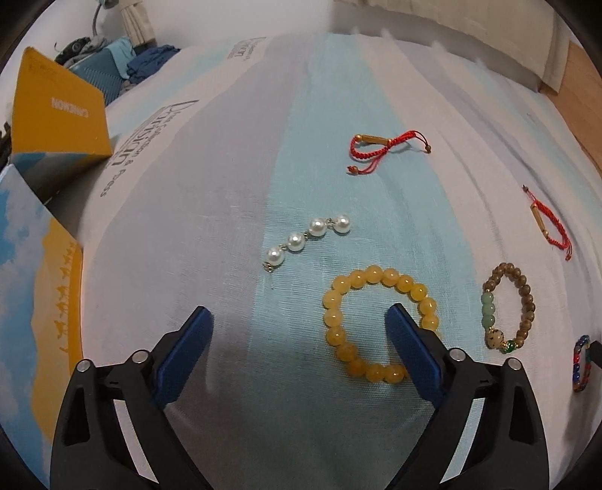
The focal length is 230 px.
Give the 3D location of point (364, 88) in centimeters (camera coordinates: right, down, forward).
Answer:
(10.9, -26.5, 31.0)

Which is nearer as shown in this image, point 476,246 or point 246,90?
point 476,246

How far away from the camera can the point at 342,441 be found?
0.269 feet

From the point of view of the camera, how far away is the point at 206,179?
0.600 feet

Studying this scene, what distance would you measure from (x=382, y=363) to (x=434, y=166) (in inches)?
7.18

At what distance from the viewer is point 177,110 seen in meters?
0.308

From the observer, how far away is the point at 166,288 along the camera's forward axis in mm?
128

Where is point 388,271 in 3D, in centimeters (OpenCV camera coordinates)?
(5.1, 1.3, 12.4)

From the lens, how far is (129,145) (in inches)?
10.02

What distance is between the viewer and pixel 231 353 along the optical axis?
4.26 inches

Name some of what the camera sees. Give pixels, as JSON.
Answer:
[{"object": "yellow box", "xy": [57, 113]}, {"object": "teal case", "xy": [109, 63]}, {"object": "pearl strand", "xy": [306, 237]}, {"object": "yellow bead bracelet", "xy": [334, 327]}]

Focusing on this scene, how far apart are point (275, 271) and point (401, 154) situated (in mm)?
162

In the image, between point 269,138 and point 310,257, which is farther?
point 269,138

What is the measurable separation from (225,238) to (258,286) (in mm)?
42

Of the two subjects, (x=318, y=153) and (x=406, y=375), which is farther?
(x=318, y=153)

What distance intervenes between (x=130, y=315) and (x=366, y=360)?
146 millimetres

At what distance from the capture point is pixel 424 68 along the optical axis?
431 mm

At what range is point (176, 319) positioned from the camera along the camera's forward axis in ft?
0.387
